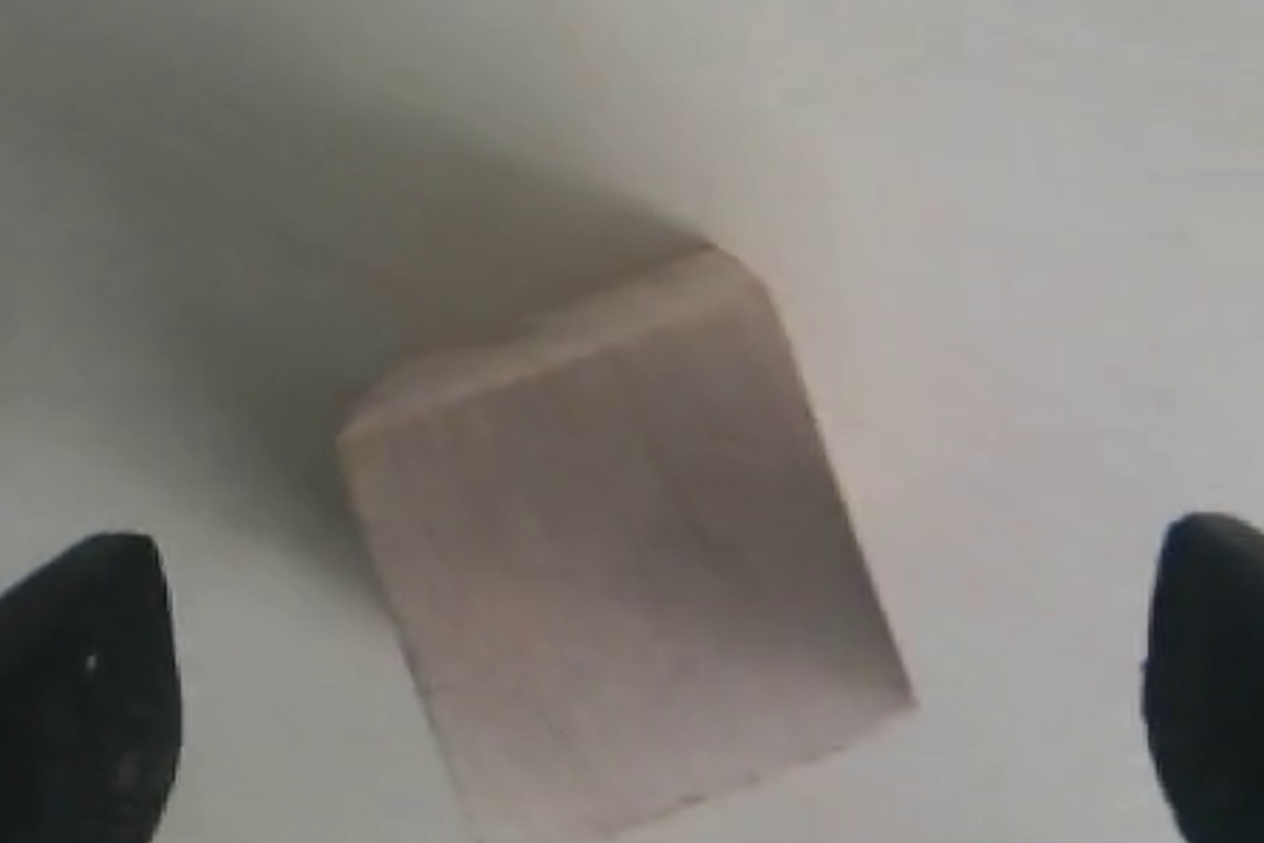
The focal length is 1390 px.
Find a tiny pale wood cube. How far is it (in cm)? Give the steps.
Position in the image: (623, 564)
Opposite edges: (403, 634), (832, 479)
Size in the image = sqrt((832 - 403)^2 + (634 - 479)^2) = 456 px
Real size: about 3.8 cm
Depth = focal length * real size / size in the image = 1390 * 3.8 / 456 = 11.6 cm
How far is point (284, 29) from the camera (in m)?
0.151
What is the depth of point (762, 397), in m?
0.115
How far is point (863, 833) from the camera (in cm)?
16.2
